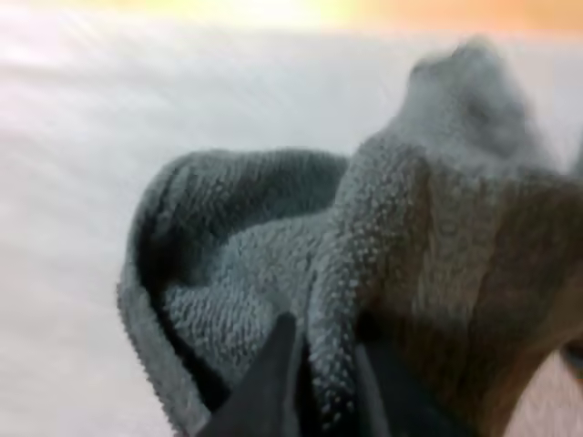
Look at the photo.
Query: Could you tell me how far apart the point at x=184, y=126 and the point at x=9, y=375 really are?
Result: 22.7 cm
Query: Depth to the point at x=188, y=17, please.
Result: 49.7 cm
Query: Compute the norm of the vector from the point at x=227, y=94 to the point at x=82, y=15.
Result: 17.9 cm
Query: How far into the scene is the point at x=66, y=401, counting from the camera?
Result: 38.4 cm
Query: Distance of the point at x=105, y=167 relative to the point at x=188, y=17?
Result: 15.7 cm
